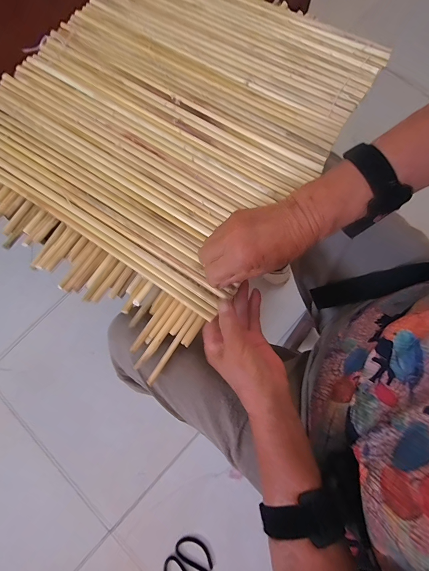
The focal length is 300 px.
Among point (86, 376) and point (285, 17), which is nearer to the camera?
point (285, 17)

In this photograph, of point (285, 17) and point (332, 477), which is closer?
point (332, 477)

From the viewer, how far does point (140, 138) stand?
389 mm

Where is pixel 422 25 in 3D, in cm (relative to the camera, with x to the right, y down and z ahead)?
(66.9, -83.9, 96.9)

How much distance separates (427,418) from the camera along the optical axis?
21.3 centimetres

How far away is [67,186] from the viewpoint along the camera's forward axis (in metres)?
0.371

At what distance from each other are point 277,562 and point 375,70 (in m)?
0.545

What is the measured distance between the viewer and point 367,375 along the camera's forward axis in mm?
294

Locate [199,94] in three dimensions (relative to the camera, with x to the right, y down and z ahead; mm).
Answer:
(-21, -260, 402)

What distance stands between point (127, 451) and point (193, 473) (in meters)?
0.167

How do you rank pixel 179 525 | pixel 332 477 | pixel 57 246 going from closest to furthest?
pixel 332 477, pixel 57 246, pixel 179 525

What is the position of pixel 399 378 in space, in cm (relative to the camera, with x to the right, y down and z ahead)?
(15.4, 7.7, 26.0)

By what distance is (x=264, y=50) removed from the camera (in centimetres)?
41.2

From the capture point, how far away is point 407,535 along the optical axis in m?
0.200

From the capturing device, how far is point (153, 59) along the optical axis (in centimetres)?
41.5

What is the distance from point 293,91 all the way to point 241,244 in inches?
10.28

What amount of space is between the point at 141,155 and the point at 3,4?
42.2cm

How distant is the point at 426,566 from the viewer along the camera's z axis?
0.191m

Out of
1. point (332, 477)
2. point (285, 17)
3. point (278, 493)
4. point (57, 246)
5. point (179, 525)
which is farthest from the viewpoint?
point (179, 525)

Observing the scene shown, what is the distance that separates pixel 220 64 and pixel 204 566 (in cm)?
96.0

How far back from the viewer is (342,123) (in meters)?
0.381

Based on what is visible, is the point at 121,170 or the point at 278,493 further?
the point at 121,170

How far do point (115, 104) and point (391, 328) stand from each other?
1.406 feet
